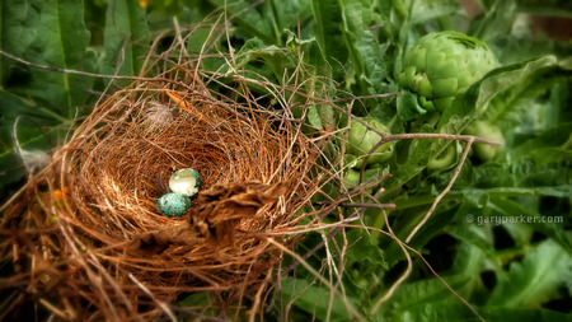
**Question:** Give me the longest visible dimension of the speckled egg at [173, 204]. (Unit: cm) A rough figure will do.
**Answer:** 3 cm

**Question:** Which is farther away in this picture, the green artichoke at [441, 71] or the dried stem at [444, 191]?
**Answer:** The green artichoke

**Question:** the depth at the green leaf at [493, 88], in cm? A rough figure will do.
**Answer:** 48 cm

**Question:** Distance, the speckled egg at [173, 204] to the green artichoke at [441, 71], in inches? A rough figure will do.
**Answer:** 10 in

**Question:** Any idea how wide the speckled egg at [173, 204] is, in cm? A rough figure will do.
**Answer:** 2 cm

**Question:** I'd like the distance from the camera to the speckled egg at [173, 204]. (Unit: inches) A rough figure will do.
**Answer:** 21 in

